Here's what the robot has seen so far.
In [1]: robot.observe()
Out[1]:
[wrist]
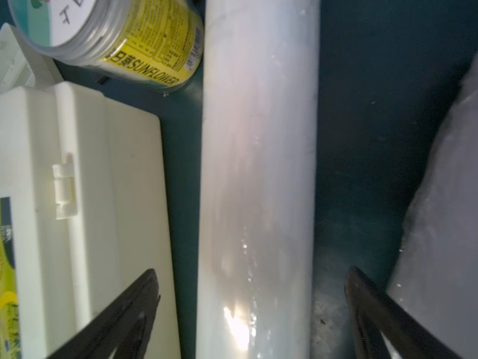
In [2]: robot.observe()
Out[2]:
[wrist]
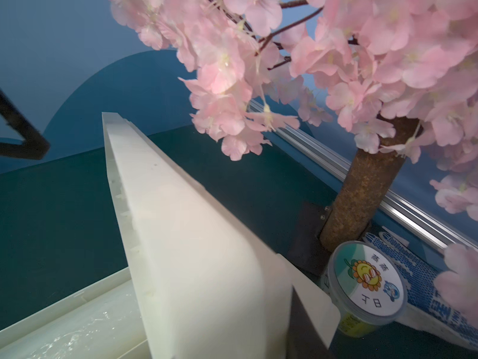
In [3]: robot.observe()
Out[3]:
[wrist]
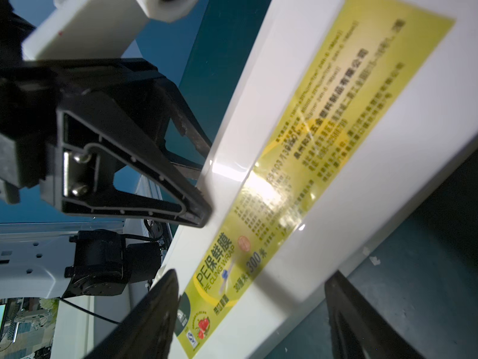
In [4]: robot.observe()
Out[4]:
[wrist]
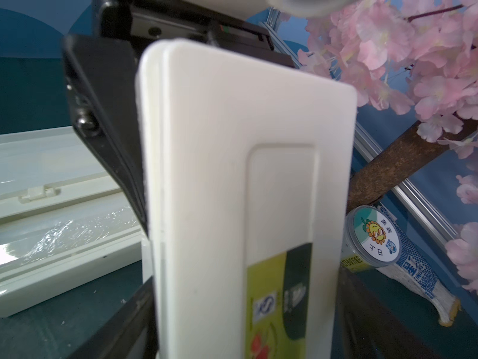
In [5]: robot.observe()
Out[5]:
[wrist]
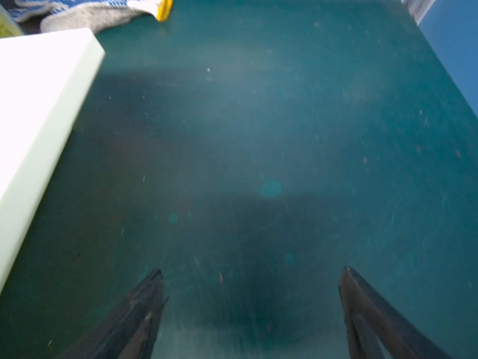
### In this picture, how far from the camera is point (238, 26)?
About 11.5 inches.

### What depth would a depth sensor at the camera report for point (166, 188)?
About 7.3 inches.

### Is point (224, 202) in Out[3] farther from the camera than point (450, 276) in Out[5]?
No.

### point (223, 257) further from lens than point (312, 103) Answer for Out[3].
Yes.

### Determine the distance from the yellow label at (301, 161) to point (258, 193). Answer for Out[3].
About 1.0 inches.

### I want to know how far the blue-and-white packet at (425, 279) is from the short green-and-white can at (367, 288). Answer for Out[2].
About 6.9 inches.

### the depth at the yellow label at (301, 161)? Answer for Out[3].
About 3.2 inches.

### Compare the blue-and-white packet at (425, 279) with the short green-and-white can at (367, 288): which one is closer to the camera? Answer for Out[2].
The short green-and-white can.

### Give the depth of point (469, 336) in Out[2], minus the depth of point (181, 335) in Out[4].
7.6 inches.

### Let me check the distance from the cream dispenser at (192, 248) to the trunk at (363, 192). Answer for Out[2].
About 10.6 inches.

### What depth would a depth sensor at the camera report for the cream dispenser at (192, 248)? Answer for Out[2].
About 1.8 inches.

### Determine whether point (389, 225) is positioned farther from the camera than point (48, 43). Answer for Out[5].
Yes.

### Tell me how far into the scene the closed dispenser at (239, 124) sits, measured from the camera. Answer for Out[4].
About 2.2 inches.

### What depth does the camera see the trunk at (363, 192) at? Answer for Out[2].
About 10.0 inches.

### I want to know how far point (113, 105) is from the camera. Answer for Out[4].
About 2.8 inches.

